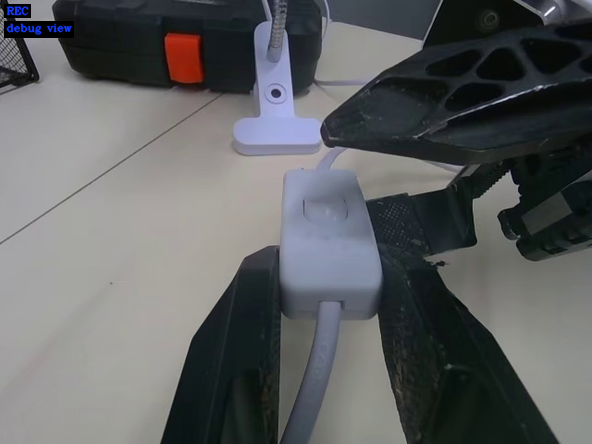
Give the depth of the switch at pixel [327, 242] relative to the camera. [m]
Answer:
around 0.089 metres
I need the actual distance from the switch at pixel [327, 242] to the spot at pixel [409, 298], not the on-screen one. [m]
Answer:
around 0.025 metres
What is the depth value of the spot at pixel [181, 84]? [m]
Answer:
around 0.357 metres
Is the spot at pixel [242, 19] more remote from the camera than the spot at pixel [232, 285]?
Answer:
yes
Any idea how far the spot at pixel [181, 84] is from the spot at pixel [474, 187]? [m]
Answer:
around 0.306 metres
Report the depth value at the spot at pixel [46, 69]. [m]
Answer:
around 0.358 metres
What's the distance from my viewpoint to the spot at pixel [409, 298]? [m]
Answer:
around 0.069 metres
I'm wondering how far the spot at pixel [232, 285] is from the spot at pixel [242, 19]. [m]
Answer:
around 0.306 metres
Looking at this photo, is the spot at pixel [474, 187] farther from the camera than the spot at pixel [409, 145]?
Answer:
yes
